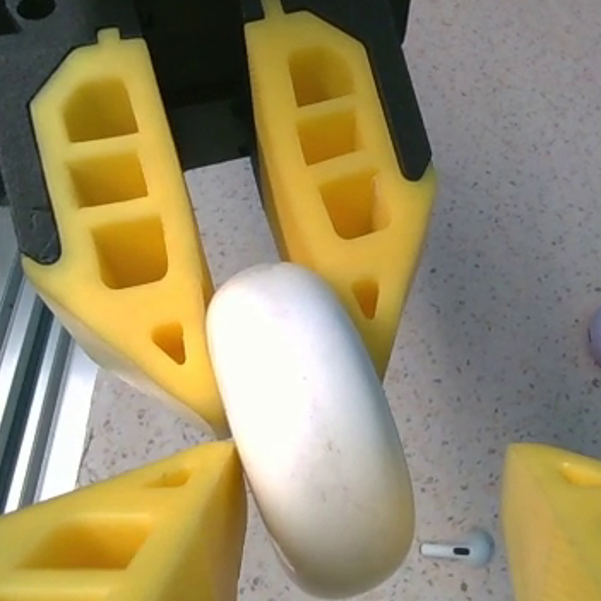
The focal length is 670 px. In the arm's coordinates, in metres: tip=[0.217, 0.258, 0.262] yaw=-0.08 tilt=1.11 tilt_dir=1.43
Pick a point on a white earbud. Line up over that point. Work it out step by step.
White earbud: pixel (475, 548)
Going straight down, the gripper lands at: (375, 478)
Gap right in the image ≈ 0.078 m
Gap up in the image ≈ 0.043 m, ignoring height (the point only appears below the landing spot because of the viewpoint)
Image right, in the arm's axes = (cos(yaw), sin(yaw)) = (cos(-0.08), sin(-0.08)) = (0.997, -0.080)
Image up, in the arm's axes = (-sin(yaw), cos(yaw)) = (0.080, 0.997)
Move = gap right · image right + gap up · image up = 0.078 · (0.997, -0.080) + 0.043 · (0.080, 0.997) = (0.081, 0.037) m
Target = tip + move = (0.217, 0.258) + (0.081, 0.037) = (0.298, 0.295) m
Length of the move = √(0.081² + 0.037²) = 0.089 m
Lined up before moving (within 0.02 m)? 0.089 ≥ 0.02, so no
